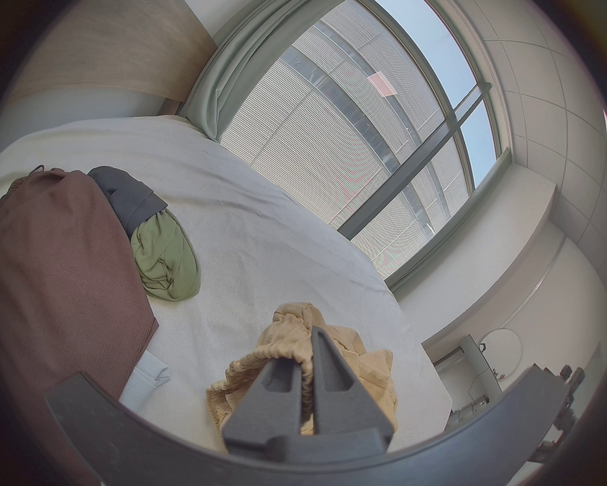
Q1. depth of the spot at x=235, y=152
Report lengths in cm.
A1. about 98.2 centimeters

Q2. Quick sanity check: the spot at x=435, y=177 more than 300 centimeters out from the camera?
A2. no

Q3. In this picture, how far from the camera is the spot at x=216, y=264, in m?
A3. about 0.282 meters

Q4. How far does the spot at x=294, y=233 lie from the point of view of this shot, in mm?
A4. about 659 millimeters

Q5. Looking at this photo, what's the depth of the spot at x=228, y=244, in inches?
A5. about 13.3 inches

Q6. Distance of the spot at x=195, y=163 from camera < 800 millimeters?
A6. yes

